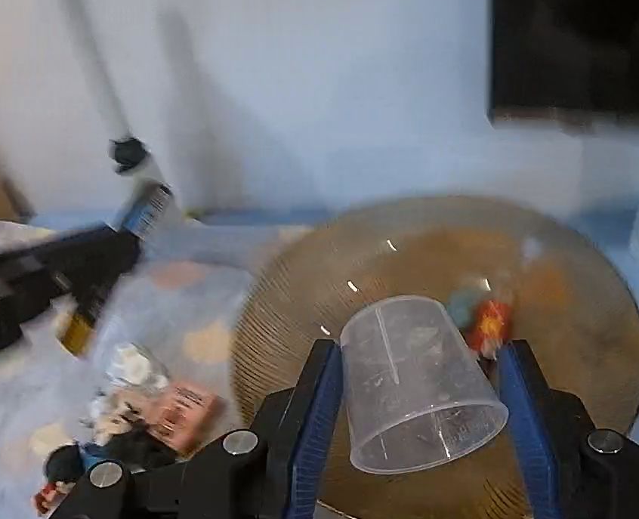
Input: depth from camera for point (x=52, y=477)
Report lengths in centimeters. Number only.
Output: 30.8
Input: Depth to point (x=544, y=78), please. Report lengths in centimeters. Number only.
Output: 25.8
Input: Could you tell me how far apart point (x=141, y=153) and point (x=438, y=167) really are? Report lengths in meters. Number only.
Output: 0.298
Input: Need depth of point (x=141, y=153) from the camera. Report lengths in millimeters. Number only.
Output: 433
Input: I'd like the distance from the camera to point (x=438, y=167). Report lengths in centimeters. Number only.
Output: 44.5
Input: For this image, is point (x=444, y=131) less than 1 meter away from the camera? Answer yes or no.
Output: Yes.
